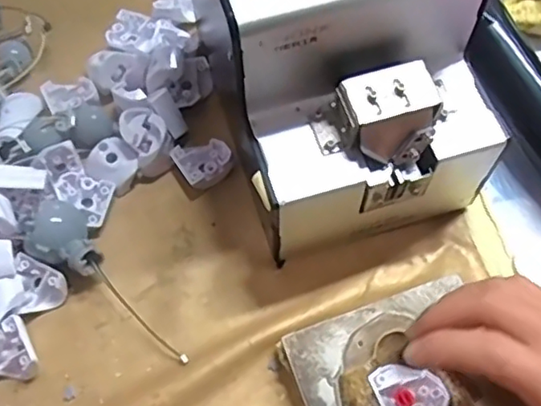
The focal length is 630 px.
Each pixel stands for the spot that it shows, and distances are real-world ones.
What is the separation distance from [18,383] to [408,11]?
28.3 centimetres

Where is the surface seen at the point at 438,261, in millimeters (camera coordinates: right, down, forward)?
(97, 34, 363)

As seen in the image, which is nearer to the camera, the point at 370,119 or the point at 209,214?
the point at 370,119

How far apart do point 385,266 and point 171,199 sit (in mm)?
139

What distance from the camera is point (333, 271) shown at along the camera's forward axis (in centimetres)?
36.6

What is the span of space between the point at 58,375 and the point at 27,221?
8.8 centimetres

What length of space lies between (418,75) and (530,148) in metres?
0.113

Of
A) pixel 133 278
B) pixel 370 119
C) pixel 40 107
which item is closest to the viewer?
pixel 370 119

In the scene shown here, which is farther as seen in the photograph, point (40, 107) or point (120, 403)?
point (40, 107)

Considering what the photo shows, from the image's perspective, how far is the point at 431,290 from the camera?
0.338m

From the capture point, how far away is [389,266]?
36.6cm

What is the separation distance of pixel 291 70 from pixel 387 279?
0.131 metres

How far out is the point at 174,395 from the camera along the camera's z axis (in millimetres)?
334

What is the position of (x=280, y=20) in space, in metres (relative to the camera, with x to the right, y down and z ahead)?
(0.004, -0.081, 0.279)

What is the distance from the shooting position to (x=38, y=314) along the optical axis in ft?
1.181

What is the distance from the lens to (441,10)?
0.312 m

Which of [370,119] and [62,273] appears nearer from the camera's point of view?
[370,119]

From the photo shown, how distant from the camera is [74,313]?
1.189 ft

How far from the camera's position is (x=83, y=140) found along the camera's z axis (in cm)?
40.8

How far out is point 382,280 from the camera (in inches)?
14.20

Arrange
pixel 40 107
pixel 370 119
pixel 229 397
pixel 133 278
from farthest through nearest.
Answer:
pixel 40 107, pixel 133 278, pixel 229 397, pixel 370 119

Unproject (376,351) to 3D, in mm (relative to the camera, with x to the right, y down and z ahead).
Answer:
(54, 75, 317)

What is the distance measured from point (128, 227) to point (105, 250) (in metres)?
0.020
